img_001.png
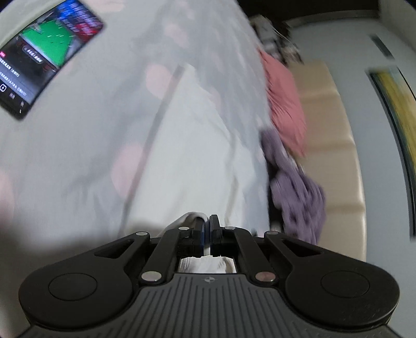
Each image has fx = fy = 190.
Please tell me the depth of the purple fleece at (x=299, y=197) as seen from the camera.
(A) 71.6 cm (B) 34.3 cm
A
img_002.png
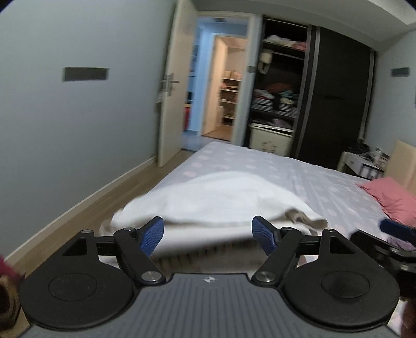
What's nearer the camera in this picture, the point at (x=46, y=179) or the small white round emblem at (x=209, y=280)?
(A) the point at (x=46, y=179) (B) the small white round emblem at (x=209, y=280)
B
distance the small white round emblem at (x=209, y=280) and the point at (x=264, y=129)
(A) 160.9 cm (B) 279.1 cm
B
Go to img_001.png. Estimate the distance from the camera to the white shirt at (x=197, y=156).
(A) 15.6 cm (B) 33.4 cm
B
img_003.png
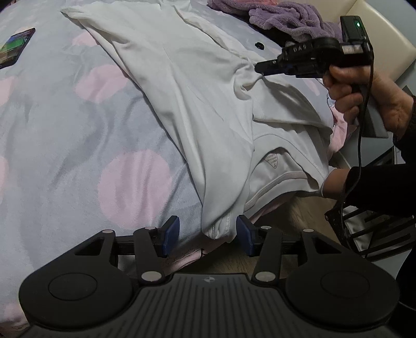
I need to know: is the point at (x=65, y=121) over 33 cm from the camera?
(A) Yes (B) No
B
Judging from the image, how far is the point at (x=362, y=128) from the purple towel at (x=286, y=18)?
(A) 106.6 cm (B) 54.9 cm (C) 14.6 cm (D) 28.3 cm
B
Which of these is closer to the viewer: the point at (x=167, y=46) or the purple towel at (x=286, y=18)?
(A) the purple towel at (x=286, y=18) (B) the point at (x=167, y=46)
B
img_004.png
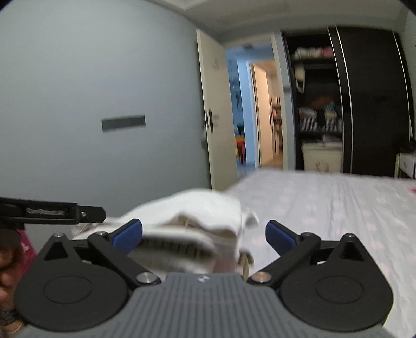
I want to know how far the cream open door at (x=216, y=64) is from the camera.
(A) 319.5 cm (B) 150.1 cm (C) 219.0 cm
C
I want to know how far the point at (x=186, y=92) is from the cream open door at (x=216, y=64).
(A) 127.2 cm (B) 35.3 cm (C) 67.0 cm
C
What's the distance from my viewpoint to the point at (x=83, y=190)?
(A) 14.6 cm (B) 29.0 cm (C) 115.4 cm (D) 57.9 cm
C
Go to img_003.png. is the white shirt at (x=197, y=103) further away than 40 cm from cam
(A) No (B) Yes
A
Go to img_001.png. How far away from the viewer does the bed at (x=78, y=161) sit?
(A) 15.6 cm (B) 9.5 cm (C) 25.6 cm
A
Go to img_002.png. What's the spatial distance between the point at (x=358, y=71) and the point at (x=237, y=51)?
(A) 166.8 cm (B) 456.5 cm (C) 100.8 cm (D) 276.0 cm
D
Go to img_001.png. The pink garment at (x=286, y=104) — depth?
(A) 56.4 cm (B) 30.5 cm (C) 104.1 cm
C
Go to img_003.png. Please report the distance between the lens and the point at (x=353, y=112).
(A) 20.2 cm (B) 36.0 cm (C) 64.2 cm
A
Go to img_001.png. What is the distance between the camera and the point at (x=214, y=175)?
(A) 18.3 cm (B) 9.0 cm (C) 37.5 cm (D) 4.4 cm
C
